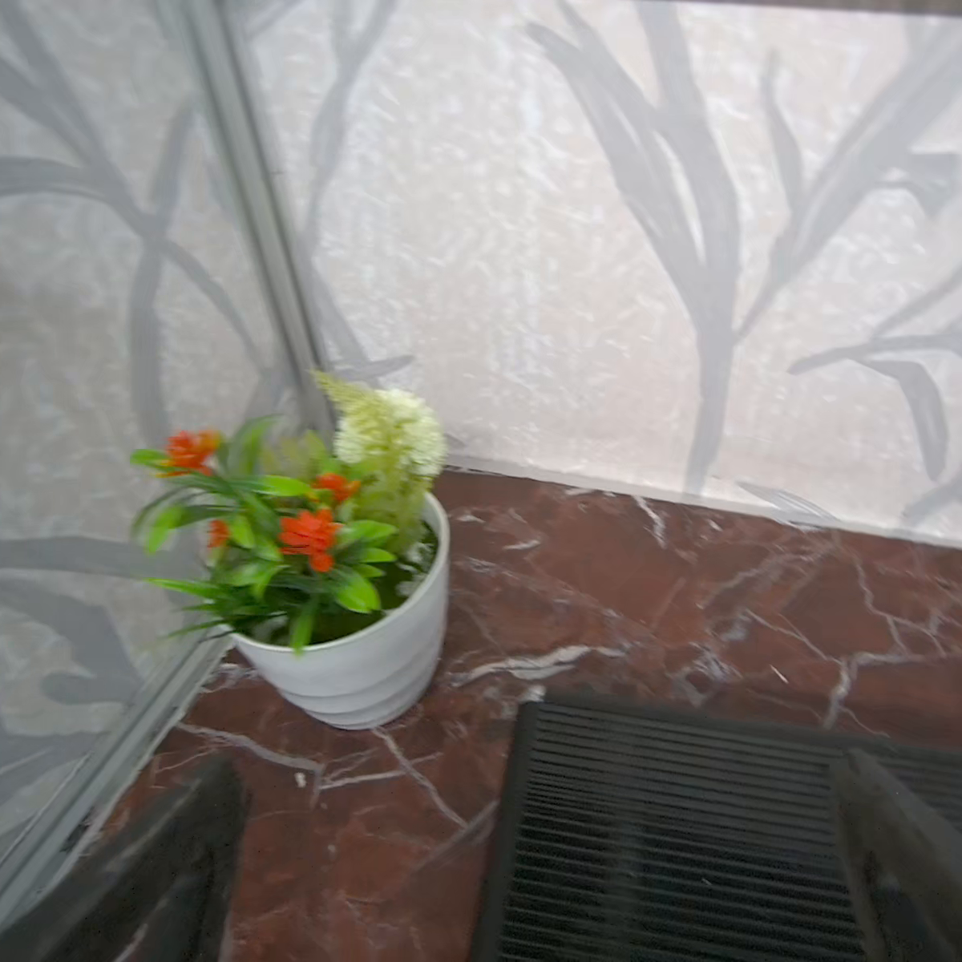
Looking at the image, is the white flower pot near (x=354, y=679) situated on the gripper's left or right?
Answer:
Going by the photo, left.
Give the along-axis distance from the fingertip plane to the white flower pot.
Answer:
Close to 14.9 centimeters.
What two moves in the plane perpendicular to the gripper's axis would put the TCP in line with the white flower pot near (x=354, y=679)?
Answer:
Move 11.0 centimeters to the left and 13.0 centimeters down.
